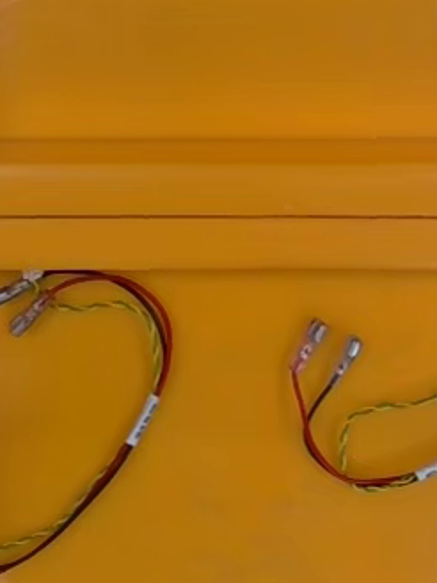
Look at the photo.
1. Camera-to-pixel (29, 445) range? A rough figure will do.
29 cm.
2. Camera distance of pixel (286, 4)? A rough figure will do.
25 cm.
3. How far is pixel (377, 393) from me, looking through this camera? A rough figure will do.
28 cm.
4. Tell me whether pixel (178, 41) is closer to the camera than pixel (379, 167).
No.
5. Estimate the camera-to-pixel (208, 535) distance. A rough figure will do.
30 cm.
